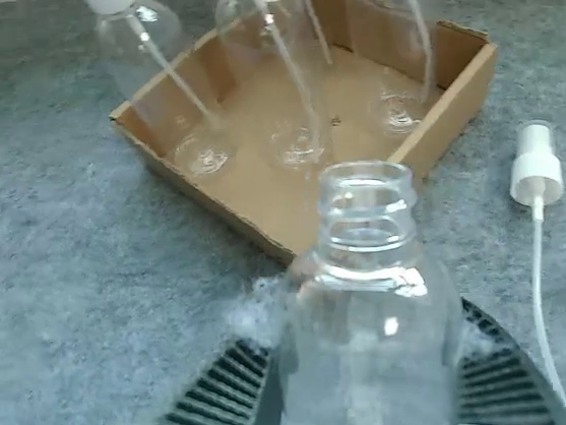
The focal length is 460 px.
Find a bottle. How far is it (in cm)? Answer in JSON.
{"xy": [145, 46], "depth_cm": 21.2}
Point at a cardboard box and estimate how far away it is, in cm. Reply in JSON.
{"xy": [256, 195], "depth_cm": 26.0}
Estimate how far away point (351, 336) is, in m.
0.100
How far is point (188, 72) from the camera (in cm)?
24.0
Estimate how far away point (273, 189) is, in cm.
26.0
